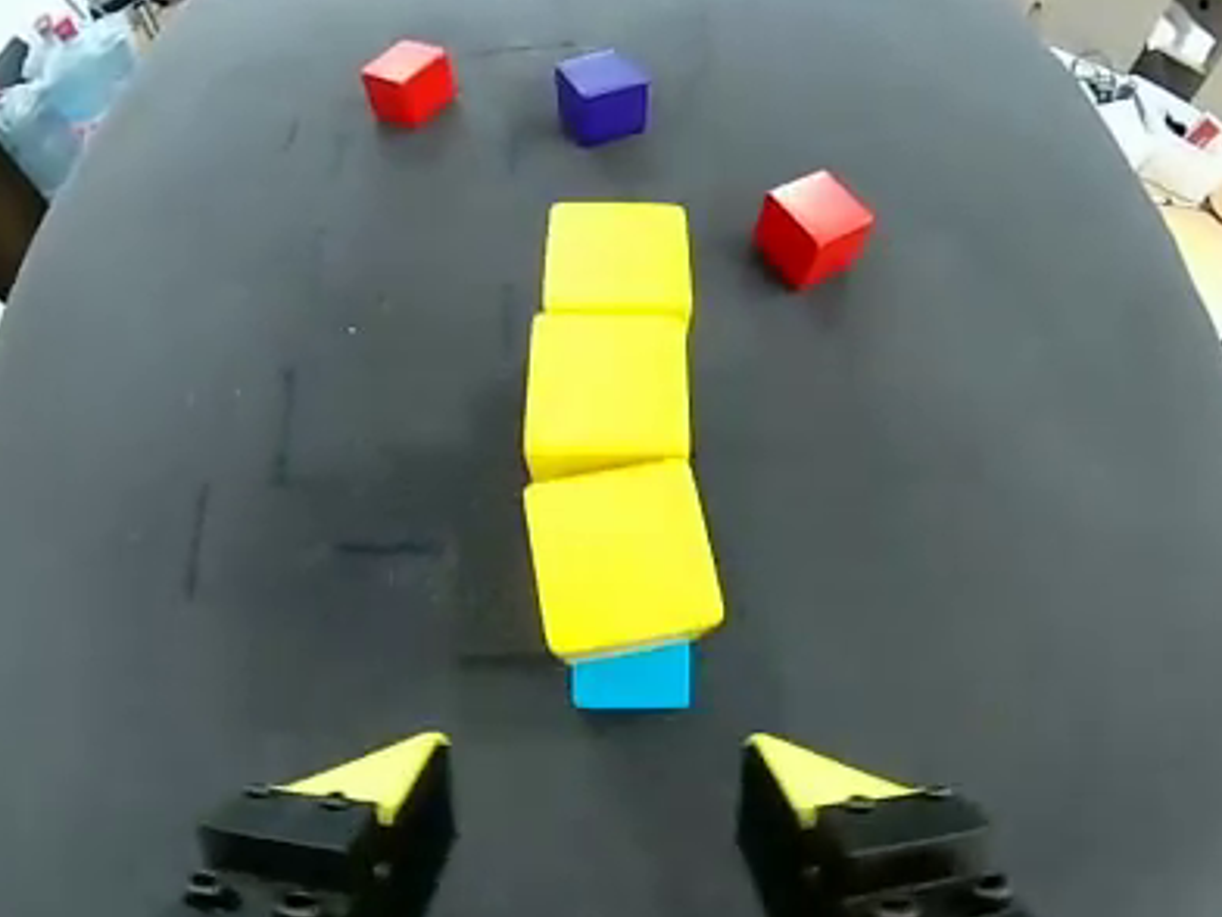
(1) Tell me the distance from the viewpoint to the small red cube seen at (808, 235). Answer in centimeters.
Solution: That's 21.5 cm.
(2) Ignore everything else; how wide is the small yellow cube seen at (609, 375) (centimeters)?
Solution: Best guess: 3.1 cm.
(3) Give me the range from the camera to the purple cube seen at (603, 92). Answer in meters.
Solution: 0.238 m or so.
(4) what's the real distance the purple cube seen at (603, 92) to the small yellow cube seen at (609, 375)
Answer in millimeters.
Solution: Best guess: 184 mm.
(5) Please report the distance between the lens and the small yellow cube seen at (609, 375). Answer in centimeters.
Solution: 12.6 cm or so.
